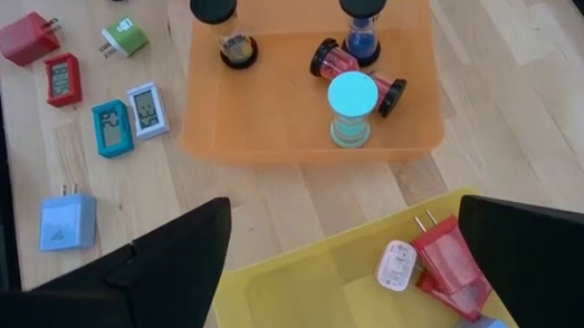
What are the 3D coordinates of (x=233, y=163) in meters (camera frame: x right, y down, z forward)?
(-0.065, -0.001, 0.416)

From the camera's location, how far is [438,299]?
35.1cm

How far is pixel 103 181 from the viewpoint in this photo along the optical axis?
17.08 inches

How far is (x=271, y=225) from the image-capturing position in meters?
0.395

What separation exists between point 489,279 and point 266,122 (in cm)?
35.2

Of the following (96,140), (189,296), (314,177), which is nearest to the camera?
(189,296)

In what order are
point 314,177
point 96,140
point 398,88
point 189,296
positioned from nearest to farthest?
point 189,296, point 398,88, point 314,177, point 96,140

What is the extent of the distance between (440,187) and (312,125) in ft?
0.515

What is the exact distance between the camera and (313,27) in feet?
1.454

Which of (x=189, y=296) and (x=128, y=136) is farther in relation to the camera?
(x=128, y=136)

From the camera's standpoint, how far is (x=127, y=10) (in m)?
0.491

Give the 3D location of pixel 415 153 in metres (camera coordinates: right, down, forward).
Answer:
(0.122, -0.011, 0.349)

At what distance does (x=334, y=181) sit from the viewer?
15.64 inches

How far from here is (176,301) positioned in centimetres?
7.7

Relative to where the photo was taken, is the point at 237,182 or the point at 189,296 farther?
the point at 237,182

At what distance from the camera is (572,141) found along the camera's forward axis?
37.2 cm

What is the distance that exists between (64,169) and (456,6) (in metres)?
0.515

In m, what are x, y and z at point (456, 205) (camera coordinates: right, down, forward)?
(0.171, 0.044, 0.369)

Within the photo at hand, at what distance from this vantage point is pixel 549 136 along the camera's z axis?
37.7 centimetres

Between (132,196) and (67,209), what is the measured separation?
0.208ft

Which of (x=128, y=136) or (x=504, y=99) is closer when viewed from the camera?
(x=504, y=99)

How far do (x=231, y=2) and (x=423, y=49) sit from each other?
20.8cm

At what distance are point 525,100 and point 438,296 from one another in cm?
24.0
